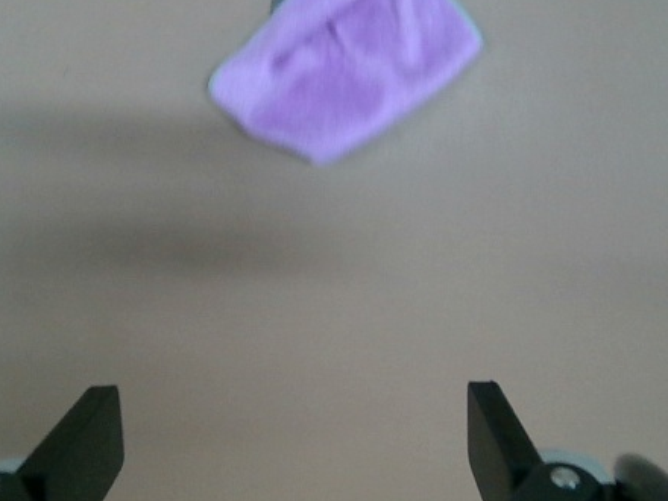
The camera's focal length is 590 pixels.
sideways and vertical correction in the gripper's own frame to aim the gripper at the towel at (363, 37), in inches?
To center the towel at (363, 37) on the tool axis, the gripper moves 1.4 in to the right and 5.1 in up.
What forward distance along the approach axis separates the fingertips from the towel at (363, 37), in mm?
The gripper's remaining advance to be level with the towel at (363, 37) is 283 mm.
